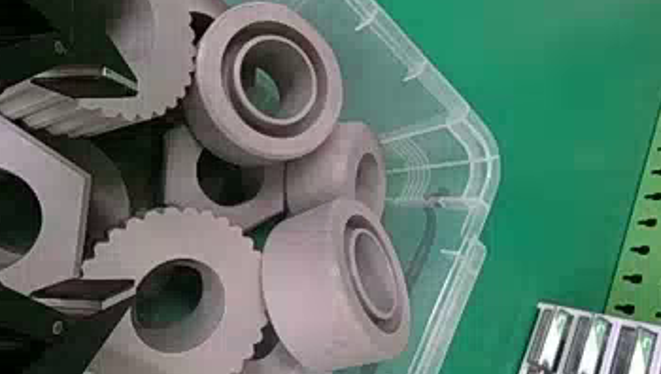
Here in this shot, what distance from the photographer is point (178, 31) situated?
0.22 meters

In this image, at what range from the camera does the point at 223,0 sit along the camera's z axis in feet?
0.93

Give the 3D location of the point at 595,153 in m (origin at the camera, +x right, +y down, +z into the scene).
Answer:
(0.412, -0.052, 0.651)

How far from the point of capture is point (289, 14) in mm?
255

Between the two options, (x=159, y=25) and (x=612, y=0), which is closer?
(x=159, y=25)

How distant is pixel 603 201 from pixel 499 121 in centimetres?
25.8

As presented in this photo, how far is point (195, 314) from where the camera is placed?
25.7cm

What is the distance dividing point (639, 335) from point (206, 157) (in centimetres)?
47.9

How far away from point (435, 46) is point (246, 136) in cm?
33.4

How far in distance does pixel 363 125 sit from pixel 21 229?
244 millimetres

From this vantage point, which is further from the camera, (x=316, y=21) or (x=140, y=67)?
(x=316, y=21)

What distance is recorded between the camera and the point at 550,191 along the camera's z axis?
0.58 metres

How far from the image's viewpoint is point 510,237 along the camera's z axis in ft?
1.76

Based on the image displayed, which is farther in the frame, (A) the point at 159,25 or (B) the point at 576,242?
(B) the point at 576,242

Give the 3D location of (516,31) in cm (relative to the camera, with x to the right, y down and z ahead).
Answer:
(25.4, -21.4, 56.9)

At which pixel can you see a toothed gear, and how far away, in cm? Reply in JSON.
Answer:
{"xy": [112, 250], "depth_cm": 19.6}

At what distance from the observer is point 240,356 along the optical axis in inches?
8.98

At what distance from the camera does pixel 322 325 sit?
0.743ft
